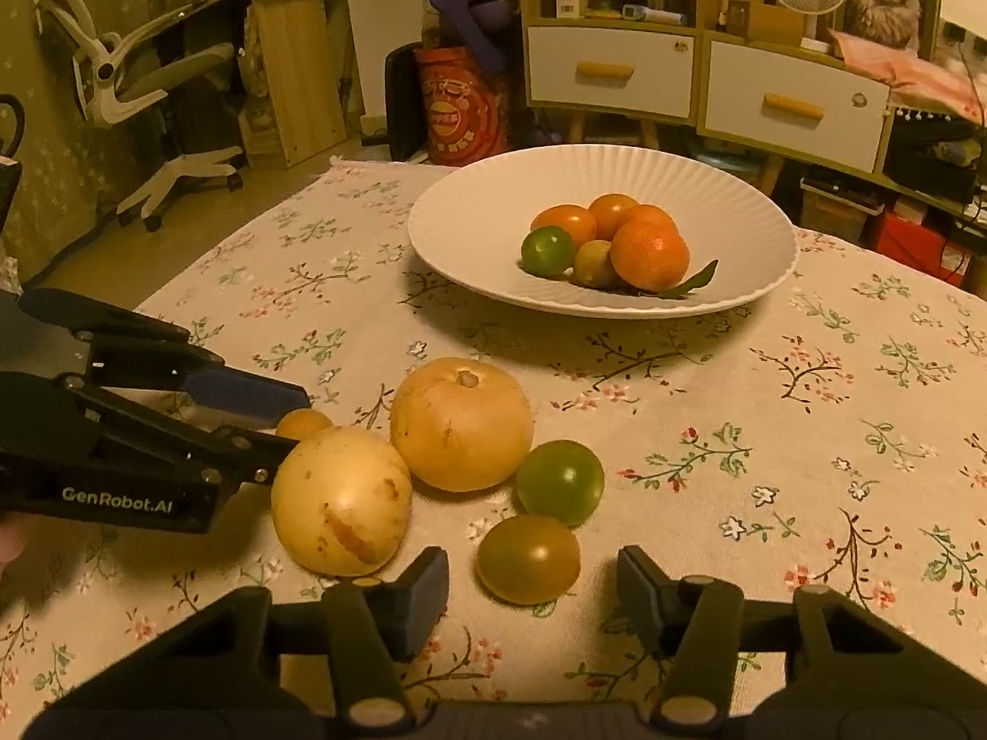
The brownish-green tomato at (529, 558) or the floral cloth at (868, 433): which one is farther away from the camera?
The floral cloth is further.
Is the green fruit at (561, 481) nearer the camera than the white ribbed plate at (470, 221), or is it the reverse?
the green fruit
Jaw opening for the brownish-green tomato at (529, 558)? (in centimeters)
Somewhere near 3.2 centimeters.
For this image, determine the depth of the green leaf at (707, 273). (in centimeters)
Around 21.8 centimeters.
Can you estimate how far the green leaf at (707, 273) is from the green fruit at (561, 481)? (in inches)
I'd say 4.7 inches.
